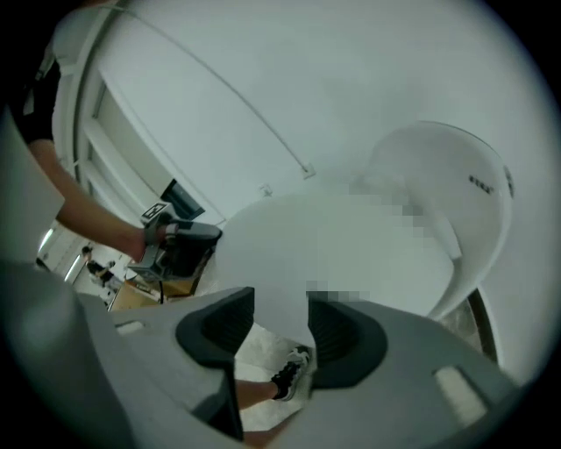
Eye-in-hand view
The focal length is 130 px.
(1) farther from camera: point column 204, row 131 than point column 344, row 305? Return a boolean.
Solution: True
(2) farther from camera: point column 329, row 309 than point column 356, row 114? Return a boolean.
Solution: False
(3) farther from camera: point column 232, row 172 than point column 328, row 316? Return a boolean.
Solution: True
